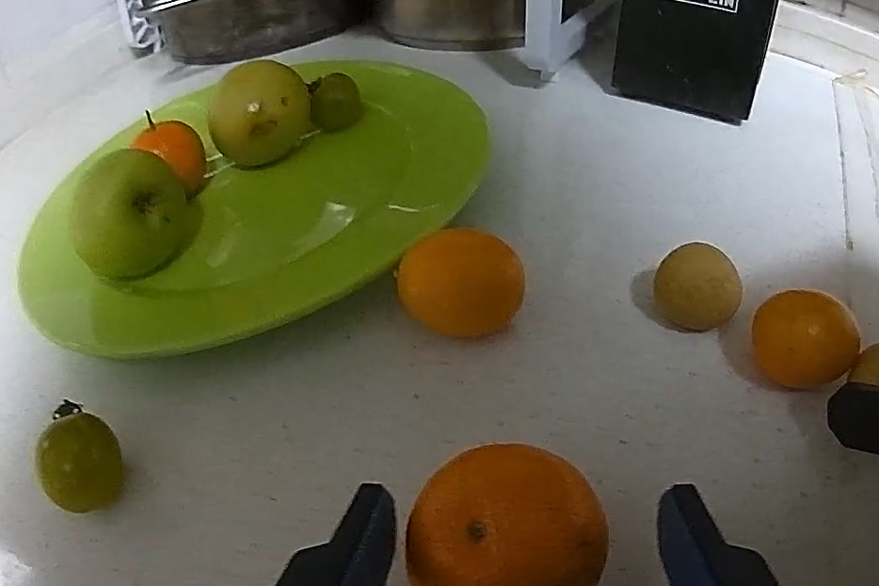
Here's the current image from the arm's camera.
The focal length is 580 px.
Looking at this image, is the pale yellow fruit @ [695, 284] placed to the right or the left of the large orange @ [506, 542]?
Right.
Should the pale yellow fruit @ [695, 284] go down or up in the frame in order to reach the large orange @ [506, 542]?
Down.
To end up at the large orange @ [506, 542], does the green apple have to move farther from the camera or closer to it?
Closer.
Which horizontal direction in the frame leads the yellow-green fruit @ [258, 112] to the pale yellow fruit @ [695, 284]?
Right.
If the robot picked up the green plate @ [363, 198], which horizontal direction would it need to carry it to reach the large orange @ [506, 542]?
Right.
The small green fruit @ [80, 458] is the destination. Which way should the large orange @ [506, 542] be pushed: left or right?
Left.
